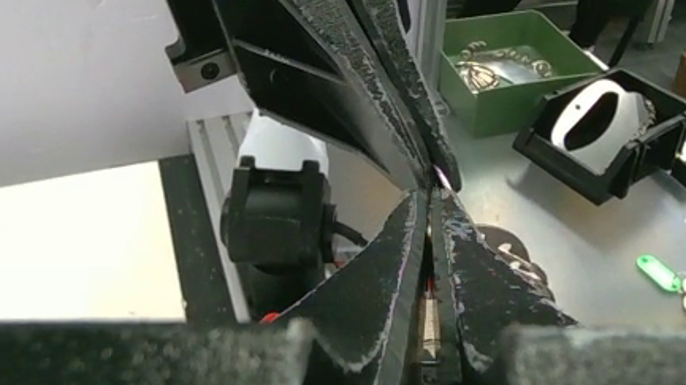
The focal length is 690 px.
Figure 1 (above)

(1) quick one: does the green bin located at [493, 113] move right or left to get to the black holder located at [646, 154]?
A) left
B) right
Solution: B
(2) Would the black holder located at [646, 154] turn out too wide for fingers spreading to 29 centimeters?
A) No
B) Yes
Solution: A
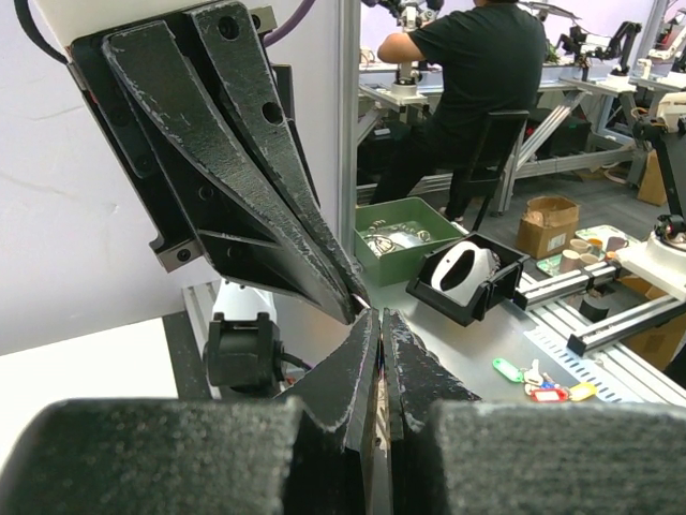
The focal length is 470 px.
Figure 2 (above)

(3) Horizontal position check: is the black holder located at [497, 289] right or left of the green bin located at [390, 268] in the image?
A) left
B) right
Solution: B
